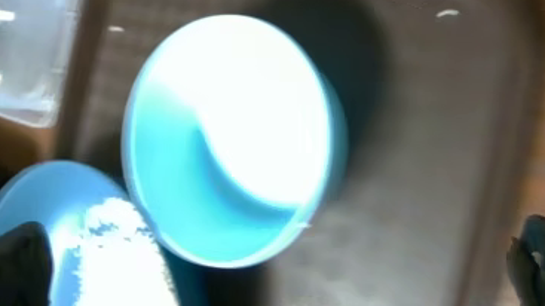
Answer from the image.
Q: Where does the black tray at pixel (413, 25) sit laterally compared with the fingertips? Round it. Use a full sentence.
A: Measured left/right from the fingertips, the black tray at pixel (413, 25) sits 7 centimeters right.
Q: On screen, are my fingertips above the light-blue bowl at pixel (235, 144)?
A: No.
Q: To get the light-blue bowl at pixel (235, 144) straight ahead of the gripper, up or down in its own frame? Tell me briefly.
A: Shift down.
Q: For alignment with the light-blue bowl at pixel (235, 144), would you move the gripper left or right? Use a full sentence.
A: Relative to the gripper, the light-blue bowl at pixel (235, 144) is on the left.
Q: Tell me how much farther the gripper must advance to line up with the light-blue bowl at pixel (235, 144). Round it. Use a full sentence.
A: The axial distance from the jaws to the light-blue bowl at pixel (235, 144) is 17 centimeters.
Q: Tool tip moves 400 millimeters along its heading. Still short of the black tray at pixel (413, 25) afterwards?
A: no
